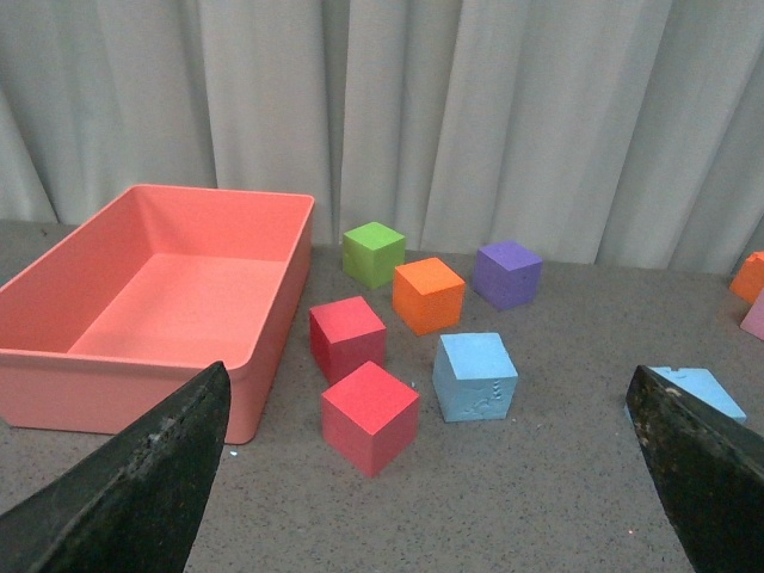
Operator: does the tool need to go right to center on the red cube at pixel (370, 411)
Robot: Nope.
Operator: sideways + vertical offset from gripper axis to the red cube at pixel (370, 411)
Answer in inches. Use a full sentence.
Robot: The sideways and vertical offset from the gripper's axis to the red cube at pixel (370, 411) is 0.7 in left and 8.1 in down.
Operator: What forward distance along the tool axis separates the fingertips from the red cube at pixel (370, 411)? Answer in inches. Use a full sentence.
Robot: Along the tool axis, the red cube at pixel (370, 411) sits beyond the tool tip by 8.1 in.
